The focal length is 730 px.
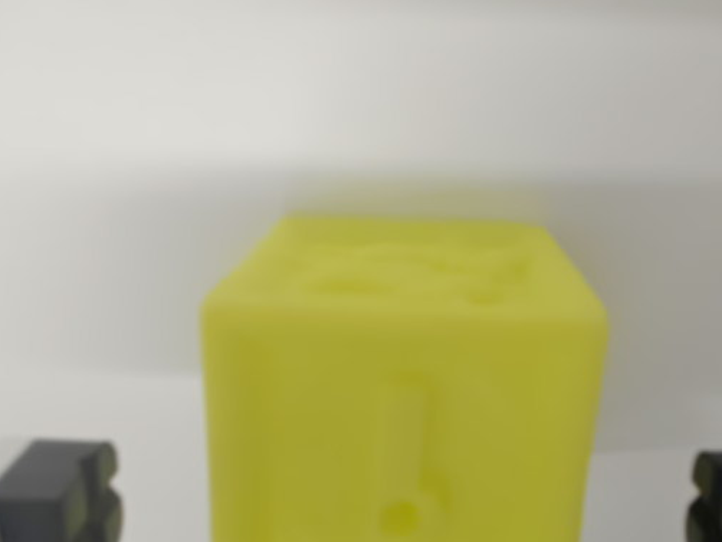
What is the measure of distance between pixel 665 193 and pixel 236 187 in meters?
0.084

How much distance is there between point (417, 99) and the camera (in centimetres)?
13.9

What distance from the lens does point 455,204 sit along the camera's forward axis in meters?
0.144

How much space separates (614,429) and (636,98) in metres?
0.069

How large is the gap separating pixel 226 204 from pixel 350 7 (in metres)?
0.045

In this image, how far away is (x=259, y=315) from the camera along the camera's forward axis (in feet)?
0.320

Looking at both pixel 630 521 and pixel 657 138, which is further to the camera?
pixel 630 521

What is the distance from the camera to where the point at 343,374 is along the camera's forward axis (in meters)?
0.100

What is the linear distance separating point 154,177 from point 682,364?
0.374 ft

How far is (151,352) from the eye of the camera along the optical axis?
15.7 cm

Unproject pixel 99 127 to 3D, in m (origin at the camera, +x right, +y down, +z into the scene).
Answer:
(-0.050, -0.028, 0.146)

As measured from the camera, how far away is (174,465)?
16.4 centimetres

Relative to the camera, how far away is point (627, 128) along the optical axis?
0.137 metres

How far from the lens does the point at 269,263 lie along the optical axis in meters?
0.116

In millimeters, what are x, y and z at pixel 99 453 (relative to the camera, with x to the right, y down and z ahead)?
(-35, 25, 103)

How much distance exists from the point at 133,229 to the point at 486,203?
0.233 feet

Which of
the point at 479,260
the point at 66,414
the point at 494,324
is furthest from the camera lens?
the point at 66,414

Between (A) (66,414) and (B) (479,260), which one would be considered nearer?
(B) (479,260)

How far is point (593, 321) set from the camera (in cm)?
9.6

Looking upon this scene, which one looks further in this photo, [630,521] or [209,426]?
[630,521]

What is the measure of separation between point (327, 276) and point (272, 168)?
42mm

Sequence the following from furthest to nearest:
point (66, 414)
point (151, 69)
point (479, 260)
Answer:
1. point (66, 414)
2. point (151, 69)
3. point (479, 260)

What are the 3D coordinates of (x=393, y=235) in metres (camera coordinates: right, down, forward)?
(0.006, -0.007, 0.136)
